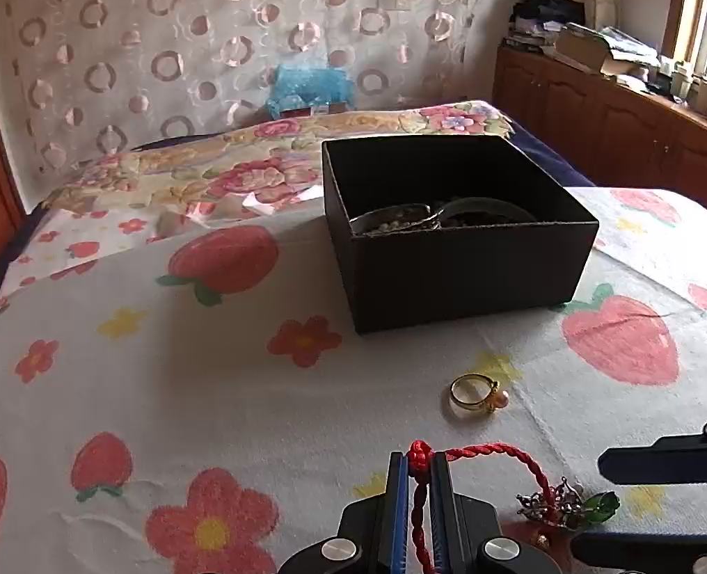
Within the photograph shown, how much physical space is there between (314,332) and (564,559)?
15.2 cm

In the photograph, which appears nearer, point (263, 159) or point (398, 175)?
point (398, 175)

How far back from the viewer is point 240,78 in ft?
5.725

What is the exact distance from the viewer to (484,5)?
5.660 ft

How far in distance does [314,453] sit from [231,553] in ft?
0.169

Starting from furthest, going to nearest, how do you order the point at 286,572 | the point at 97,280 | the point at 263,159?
the point at 263,159 > the point at 97,280 > the point at 286,572

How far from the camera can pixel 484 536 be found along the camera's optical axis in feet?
0.243

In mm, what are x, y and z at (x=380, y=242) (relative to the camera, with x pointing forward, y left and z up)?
(175, -11, 18)

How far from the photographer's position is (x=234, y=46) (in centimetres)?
164.3

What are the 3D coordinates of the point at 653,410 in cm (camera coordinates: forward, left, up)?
(16.1, -14.3, -5.5)

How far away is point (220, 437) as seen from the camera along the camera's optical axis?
0.543 feet

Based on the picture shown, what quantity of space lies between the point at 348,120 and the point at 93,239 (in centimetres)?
81.2

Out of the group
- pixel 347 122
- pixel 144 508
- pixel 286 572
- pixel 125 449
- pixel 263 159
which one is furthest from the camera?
pixel 347 122

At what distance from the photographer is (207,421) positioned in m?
0.172

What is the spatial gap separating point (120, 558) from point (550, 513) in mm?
164

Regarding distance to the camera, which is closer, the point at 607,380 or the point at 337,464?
the point at 337,464

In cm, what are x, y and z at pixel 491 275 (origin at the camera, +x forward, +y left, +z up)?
(19.7, -6.5, 0.6)

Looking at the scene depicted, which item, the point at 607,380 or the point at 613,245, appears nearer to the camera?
the point at 607,380

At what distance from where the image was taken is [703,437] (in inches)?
4.21

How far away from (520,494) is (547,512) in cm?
1.4

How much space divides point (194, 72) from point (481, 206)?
184.9 centimetres

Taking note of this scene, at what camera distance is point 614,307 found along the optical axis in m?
0.220

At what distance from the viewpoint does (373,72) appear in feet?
6.105
